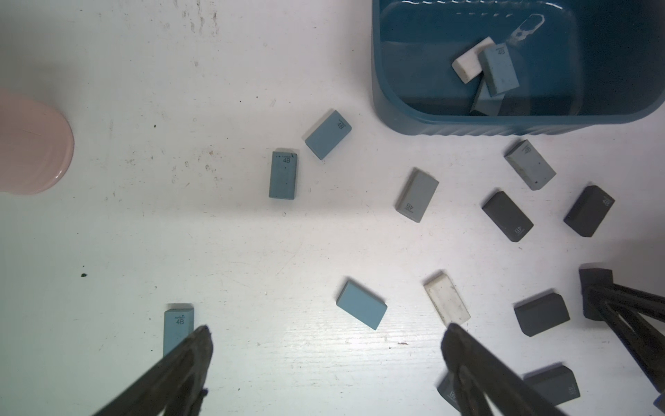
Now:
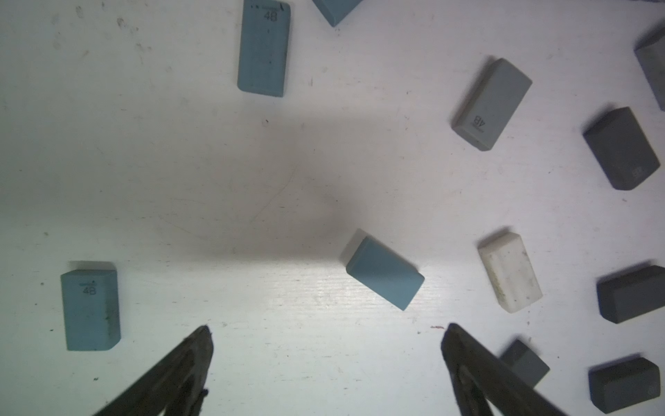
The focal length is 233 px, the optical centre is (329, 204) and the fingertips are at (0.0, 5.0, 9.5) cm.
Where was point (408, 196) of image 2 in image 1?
[373, 252]
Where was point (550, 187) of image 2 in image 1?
[466, 242]
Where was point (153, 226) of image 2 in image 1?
[217, 279]
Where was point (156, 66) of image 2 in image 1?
[224, 188]
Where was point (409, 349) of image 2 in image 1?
[384, 361]
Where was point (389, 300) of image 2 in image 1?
[367, 324]
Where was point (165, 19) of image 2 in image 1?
[230, 163]
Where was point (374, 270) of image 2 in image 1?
[354, 303]
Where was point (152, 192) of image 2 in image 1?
[218, 258]
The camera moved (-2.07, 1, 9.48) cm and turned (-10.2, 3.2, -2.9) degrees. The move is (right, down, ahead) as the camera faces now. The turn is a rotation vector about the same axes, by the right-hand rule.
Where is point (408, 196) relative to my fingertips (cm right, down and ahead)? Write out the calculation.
Same point in image 1: (373, 252)
Lens distortion: small
Without the rotation = (373, 252) rotated by (10.2, -3.2, 2.9) degrees = (357, 211)
Parallax in x = 357 − 408 = -51 px
Pixels from centre = 357 − 329 = 28 px
Depth = (focal length × move right − pixels from centre × move ahead) / parallax = (233 × (-2.07) − 28 × 9.48) / (-51) = (-482.31 − 265.44) / (-51) = -747.75 / (-51) = 14.7 cm
Right of the camera = (x − centre x) × depth / focal length = (408 − 329) × 14.7 / 233 = 5.0 cm
Down from the camera = (y − centre y) × depth / focal length = (196 − 204) × 14.7 / 233 = -0.5 cm
Offset = (right, down, depth) − fingertips = (5.0, -0.5, 14.7) − (0.0, 5.0, 9.5) = (5.0, -5.5, 5.2) cm
Between the fingers? no
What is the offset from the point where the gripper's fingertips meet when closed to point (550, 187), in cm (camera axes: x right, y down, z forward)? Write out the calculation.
Same point in image 1: (466, 242)
Lens distortion: small
Without the rotation = (466, 242) rotated by (10.2, -3.2, 2.9) degrees = (446, 206)
Parallax in x = 446 − 550 = -104 px
Pixels from centre = 446 − 329 = 117 px
Depth = (focal length × move right − pixels from centre × move ahead) / parallax = (233 × (-2.07) − 117 × 9.48) / (-104) = (-482.31 − 1109.16) / (-104) = -1591.47 / (-104) = 15.3 cm
Right of the camera = (x − centre x) × depth / focal length = (550 − 329) × 15.3 / 233 = 14.5 cm
Down from the camera = (y − centre y) × depth / focal length = (187 − 204) × 15.3 / 233 = -1.1 cm
Offset = (right, down, depth) − fingertips = (14.5, -1.1, 15.3) − (0.0, 5.0, 9.5) = (14.5, -6.1, 5.8) cm
Between the fingers? no
